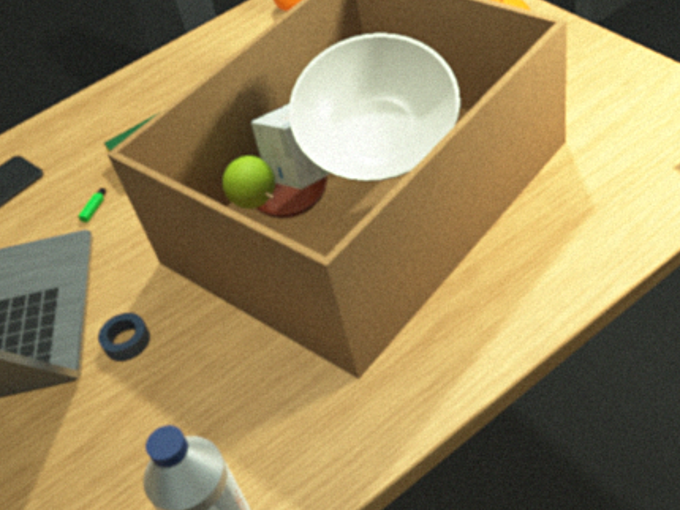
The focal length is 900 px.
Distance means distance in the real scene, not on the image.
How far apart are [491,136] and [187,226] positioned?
0.32 meters

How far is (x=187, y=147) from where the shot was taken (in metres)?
1.00

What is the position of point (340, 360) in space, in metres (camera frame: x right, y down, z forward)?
(0.001, 0.104, 0.888)

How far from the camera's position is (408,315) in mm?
919

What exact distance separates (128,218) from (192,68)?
0.30 m

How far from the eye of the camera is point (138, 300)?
101.5 centimetres

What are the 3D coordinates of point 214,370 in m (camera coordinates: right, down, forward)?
(-0.129, 0.118, 0.929)

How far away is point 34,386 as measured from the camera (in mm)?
935

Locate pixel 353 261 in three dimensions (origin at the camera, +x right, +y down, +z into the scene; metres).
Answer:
(0.012, 0.006, 0.797)

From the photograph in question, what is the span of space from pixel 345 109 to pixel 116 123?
0.40 m

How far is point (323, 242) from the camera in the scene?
1.02 m

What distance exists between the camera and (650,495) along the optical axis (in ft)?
5.44

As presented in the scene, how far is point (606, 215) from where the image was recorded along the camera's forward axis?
97.5 centimetres

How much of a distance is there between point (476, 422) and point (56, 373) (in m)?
0.41

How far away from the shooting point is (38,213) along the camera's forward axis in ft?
3.77

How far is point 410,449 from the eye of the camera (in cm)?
82.7

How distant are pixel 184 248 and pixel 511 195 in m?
0.36
